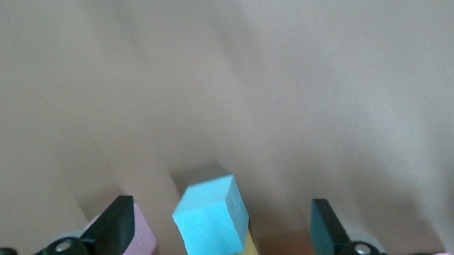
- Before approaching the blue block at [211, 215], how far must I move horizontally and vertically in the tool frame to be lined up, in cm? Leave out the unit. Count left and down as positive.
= [2.0, 6.3]
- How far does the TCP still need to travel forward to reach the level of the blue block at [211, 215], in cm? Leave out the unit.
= 12.8
